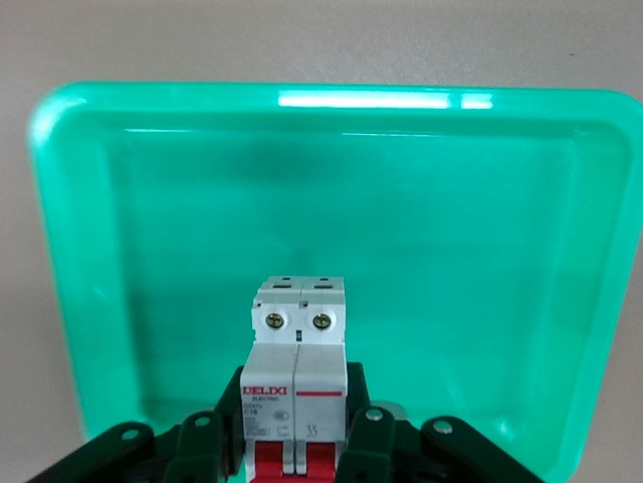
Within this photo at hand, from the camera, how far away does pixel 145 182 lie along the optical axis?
0.787ft

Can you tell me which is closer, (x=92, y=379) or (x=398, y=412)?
(x=398, y=412)

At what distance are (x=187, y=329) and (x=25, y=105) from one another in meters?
0.169

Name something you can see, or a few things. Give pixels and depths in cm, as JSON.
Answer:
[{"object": "circuit breaker", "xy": [297, 387], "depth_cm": 13.0}]

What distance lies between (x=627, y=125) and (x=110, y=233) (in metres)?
0.300

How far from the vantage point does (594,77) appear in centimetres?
21.7

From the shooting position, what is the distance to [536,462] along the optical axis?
0.265 m

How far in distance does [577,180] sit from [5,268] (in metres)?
0.370

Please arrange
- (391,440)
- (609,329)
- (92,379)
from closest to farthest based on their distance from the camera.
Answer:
(391,440) < (609,329) < (92,379)

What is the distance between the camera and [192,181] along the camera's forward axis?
0.239 metres

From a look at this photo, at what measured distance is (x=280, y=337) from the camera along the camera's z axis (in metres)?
0.148

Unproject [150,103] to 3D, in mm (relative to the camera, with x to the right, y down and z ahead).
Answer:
(-89, -71, 197)

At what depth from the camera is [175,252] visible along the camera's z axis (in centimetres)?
25.2

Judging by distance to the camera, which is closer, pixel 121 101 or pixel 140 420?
pixel 121 101

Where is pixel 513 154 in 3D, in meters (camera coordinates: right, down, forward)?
(0.113, -0.052, 0.229)

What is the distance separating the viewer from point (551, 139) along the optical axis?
0.224 meters

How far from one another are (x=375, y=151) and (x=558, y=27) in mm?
118

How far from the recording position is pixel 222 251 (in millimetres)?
251
